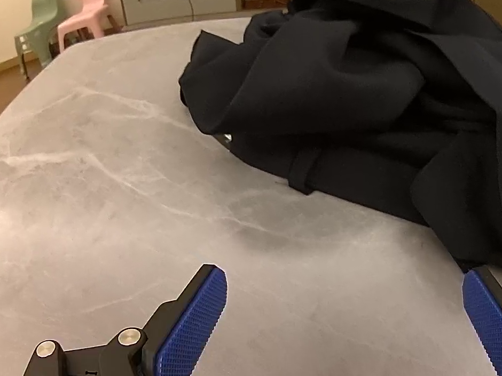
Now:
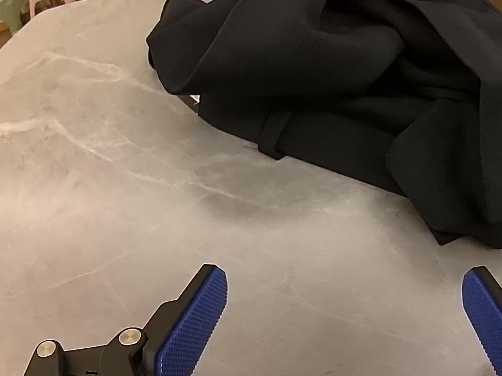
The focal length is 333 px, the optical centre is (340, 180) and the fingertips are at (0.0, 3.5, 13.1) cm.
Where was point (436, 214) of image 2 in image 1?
[458, 243]
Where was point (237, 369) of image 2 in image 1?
out of view
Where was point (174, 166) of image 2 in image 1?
[207, 200]
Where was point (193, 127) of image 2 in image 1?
[224, 162]
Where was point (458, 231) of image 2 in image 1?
[480, 259]
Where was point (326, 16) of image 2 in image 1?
[349, 55]
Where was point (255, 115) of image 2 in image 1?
[284, 152]
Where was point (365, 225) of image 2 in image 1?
[391, 256]
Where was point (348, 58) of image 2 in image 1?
[372, 97]
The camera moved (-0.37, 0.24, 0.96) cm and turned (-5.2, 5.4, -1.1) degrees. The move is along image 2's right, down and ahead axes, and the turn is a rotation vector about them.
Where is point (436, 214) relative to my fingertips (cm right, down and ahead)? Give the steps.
Same point in image 1: (458, 243)
Lens distortion: too large to triangulate
Estimated depth ≈ 19.9 cm
Right of the camera ≈ 5.9 cm
Down from the camera ≈ 2.1 cm
From the fingertips = (right, down, depth) - fingertips = (5.9, 2.1, 19.9) - (0.0, 3.5, 13.1) = (5.9, -1.4, 6.8) cm
Between the fingers? no
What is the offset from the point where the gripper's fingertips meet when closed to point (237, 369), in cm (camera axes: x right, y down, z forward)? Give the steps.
Same point in image 1: out of view, so can't triangulate
Estimated depth ≈ 14.3 cm
Right of the camera ≈ -5.2 cm
Down from the camera ≈ 9.6 cm
From the fingertips = (right, down, depth) - fingertips = (-5.2, 9.6, 14.3) - (0.0, 3.5, 13.1) = (-5.2, 6.1, 1.2) cm
Between the fingers? no
